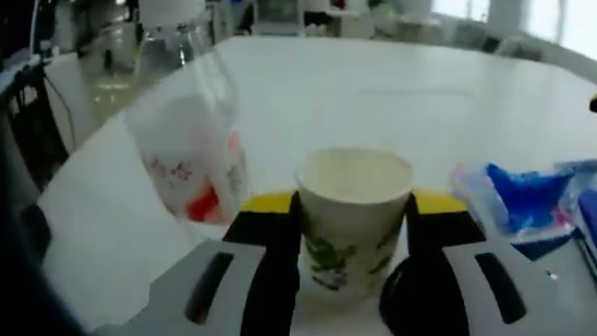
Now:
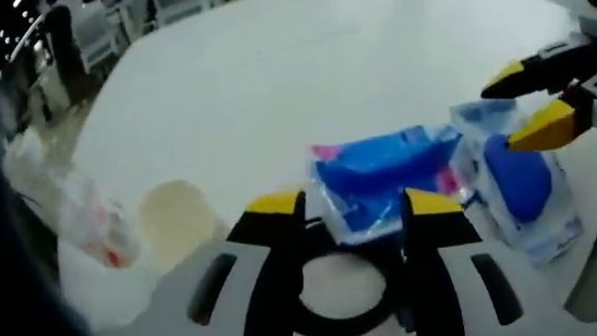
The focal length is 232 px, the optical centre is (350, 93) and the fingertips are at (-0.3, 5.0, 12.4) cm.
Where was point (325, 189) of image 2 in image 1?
[493, 192]
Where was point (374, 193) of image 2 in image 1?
[516, 209]
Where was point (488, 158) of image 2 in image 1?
[581, 205]
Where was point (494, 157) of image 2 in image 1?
[586, 204]
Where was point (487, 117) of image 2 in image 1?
[582, 174]
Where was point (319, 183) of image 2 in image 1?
[489, 186]
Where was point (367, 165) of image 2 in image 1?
[519, 181]
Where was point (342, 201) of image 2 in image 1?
[504, 206]
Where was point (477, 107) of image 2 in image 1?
[576, 165]
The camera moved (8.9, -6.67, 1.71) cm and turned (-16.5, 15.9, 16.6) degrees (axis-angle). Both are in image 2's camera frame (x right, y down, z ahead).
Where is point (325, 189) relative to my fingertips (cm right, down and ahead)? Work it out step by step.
In image 1: (493, 192)
Lens distortion: significant, but it mostly cancels in the depth
With the camera's turn undone = (493, 192) rotated by (16.5, -15.9, -16.6) degrees = (420, 85)
Parallax in y = 85 - 189 = -104 px
Pixels from centre = 85 - 93 = -8 px
Depth = (focal length * move down - pixels from centre * move ahead) / parallax = (232 * (-6.67) - (-8) * 1.71) / (-104) = (-1547.44 - (-13.68)) / (-104) = -1533.76 / (-104) = 14.7 cm
Right of the camera ≈ -1.7 cm
Down from the camera ≈ 6.5 cm
Offset = (right, down, depth) - fingertips = (-1.7, 6.5, 14.7) - (-0.3, 5.0, 12.4) = (-1.4, 1.5, 2.3) cm
Between the fingers? no
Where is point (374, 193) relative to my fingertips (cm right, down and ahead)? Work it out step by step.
In image 1: (516, 209)
Lens distortion: too large to triangulate
Depth ≈ 16.9 cm
Right of the camera ≈ 1.8 cm
Down from the camera ≈ 7.8 cm
Offset = (right, down, depth) - fingertips = (1.8, 7.8, 16.9) - (-0.3, 5.0, 12.4) = (2.1, 2.8, 4.5) cm
Between the fingers? no
